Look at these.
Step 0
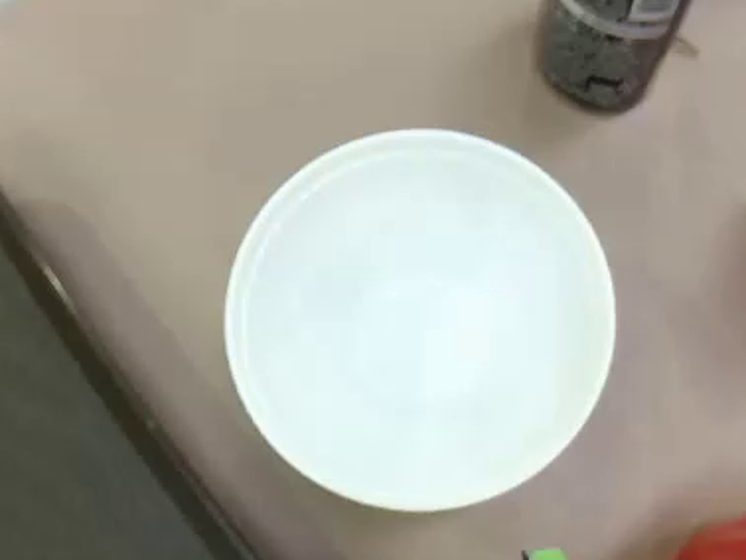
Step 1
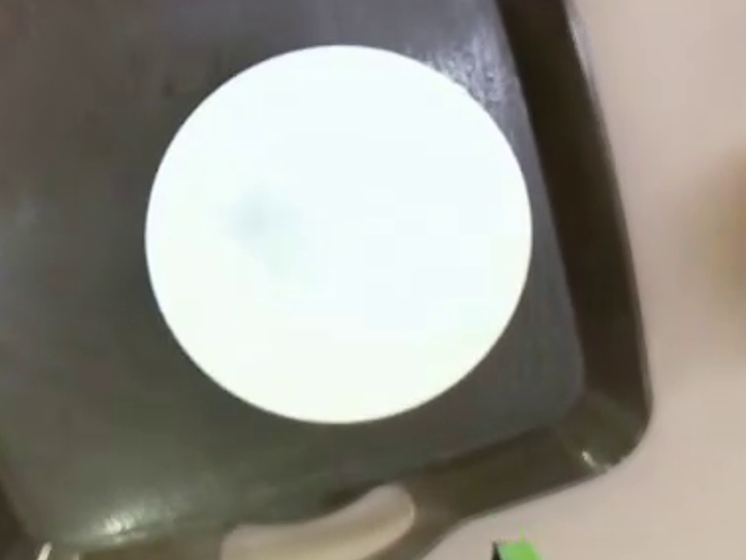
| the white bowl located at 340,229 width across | 11.0 centimetres. |
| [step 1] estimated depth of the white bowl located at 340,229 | 20.7 centimetres. |
